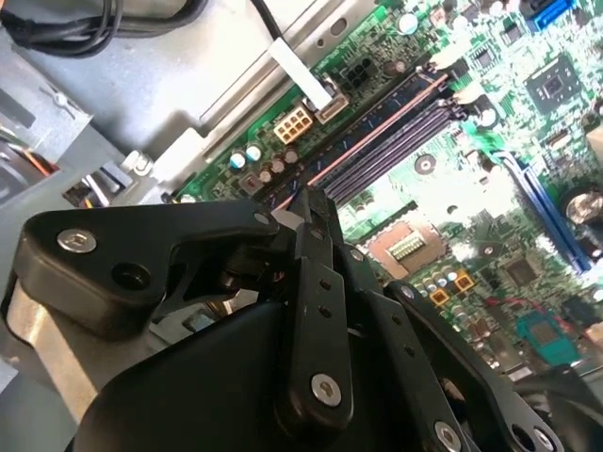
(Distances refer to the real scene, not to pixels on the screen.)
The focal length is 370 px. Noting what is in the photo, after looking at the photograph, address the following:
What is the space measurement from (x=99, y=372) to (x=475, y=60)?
20.2 cm

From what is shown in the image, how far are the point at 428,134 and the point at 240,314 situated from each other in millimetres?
155

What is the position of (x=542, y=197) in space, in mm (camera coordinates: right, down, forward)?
(136, -16, 208)

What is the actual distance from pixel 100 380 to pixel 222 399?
2.0 centimetres

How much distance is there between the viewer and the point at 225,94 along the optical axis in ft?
0.680

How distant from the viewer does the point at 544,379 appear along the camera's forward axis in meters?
0.217

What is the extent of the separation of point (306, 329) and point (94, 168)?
162 mm

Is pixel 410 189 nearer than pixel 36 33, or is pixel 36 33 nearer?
pixel 36 33

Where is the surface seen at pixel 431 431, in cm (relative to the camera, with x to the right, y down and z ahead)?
(2.3, 3.6, 6.4)

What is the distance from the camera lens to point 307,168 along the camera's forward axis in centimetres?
19.3

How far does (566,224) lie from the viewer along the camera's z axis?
0.222 meters

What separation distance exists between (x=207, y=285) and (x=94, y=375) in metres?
0.049

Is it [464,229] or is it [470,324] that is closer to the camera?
[464,229]

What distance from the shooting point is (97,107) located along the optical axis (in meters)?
0.212

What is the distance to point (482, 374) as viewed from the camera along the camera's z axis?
92 millimetres

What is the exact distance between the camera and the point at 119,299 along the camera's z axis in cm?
6.4

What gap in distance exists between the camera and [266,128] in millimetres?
200

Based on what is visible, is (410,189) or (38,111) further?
(410,189)

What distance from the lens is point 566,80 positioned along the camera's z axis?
187 mm

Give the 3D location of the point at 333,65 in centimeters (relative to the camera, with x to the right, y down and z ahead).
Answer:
(1.6, -8.0, 18.5)

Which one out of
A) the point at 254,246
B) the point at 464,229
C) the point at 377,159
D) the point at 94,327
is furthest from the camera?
the point at 464,229

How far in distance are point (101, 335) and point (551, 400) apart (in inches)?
9.46

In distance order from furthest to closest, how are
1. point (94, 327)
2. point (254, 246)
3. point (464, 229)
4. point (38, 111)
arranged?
1. point (464, 229)
2. point (38, 111)
3. point (254, 246)
4. point (94, 327)
